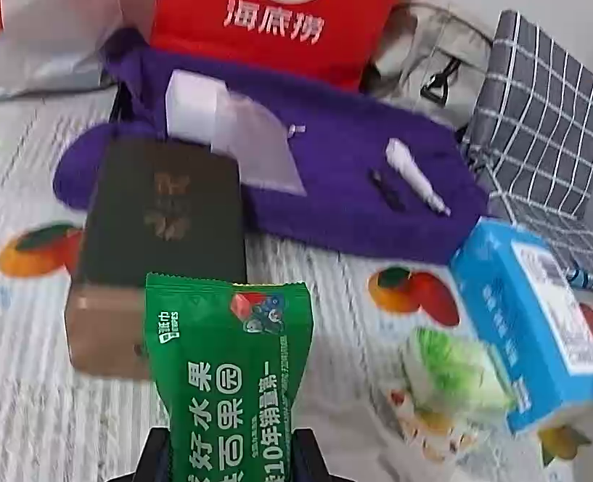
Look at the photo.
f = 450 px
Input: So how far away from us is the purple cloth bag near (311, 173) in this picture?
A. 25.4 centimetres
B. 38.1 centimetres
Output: B
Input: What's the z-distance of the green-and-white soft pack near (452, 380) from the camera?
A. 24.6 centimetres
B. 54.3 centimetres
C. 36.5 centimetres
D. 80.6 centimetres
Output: A
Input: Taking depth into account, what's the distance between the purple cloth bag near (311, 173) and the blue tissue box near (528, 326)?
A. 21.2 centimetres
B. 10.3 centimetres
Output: A
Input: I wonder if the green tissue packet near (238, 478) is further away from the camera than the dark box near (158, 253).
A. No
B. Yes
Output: A
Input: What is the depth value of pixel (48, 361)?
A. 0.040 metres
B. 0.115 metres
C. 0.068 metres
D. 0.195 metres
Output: D
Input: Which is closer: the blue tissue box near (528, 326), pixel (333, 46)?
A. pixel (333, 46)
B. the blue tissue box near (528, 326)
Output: B
